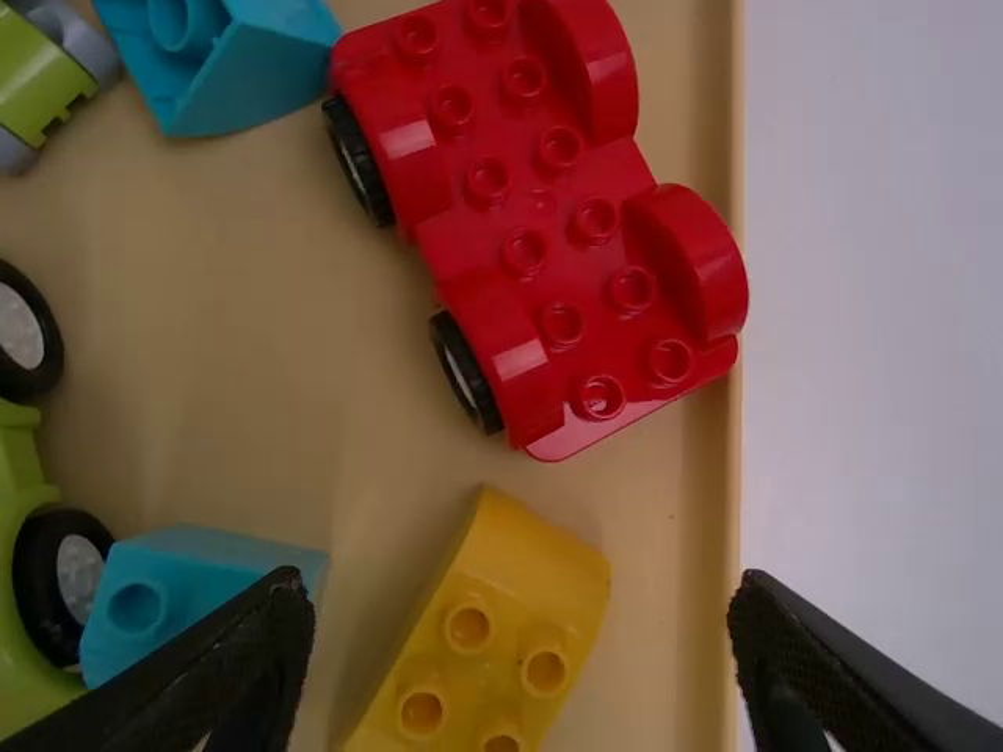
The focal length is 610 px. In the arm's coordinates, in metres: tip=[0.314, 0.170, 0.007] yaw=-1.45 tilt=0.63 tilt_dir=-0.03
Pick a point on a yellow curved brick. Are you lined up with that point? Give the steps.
Yellow curved brick: at (494, 629)
Spot straight below the gripper: (505, 582)
Error right in the picture: about -0.002 m
Error up in the picture: about -0.008 m
Picture right, in the arm's axes = (cos(yaw), sin(yaw)) = (cos(-1.45), sin(-1.45)) = (0.121, -0.993)
Picture up, in the arm's axes = (-sin(yaw), cos(yaw)) = (0.993, 0.121)
Move = error right * picture right + error up * picture up = -0.002 * (0.121, -0.993) + (-0.008) * (0.993, 0.121) = (-0.008, 0.001) m
Target = tip + move = (0.314, 0.170) + (-0.008, 0.001) = (0.306, 0.171) m
Length of the move = sqrt((-0.008)^2 + 0.001^2) = 0.008 m
Lined up (within 0.02 m)? 0.008 < 0.02, so yes
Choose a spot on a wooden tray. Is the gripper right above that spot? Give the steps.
Wooden tray: at (721, 472)
Spot straight below the gripper: (505, 582)
Error right in the picture: about 0.052 m
Error up in the picture: about 0.021 m
Picture right, in the arm's axes = (cos(yaw), sin(yaw)) = (cos(-1.45), sin(-1.45)) = (0.121, -0.993)
Picture up, in the arm's axes = (-sin(yaw), cos(yaw)) = (0.993, 0.121)
Move = error right * picture right + error up * picture up = 0.052 * (0.121, -0.993) + 0.021 * (0.993, 0.121) = (0.027, -0.049) m
Target = tip + move = (0.314, 0.170) + (0.027, -0.049) = (0.341, 0.121) m
Length of the move = sqrt(0.027^2 + (-0.049)^2) = 0.056 m
Lined up (within 0.02 m)? 0.056 >= 0.02, so no
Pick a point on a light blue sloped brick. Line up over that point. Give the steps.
Light blue sloped brick: at (196, 596)
Spot straight below the gripper: (505, 582)
Error right in the picture: about -0.051 m
Error up in the picture: about 0.000 m
Picture right, in the arm's axes = (cos(yaw), sin(yaw)) = (cos(-1.45), sin(-1.45)) = (0.121, -0.993)
Picture up, in the arm's axes = (-sin(yaw), cos(yaw)) = (0.993, 0.121)
Move = error right * picture right + error up * picture up = -0.051 * (0.121, -0.993) + 0.000 * (0.993, 0.121) = (-0.006, 0.051) m
Target = tip + move = (0.314, 0.170) + (-0.006, 0.051) = (0.308, 0.221) m
Length of the move = sqrt((-0.006)^2 + 0.051^2) = 0.051 m
Lined up before the move (within 0.02 m)? 0.051 >= 0.02, so no
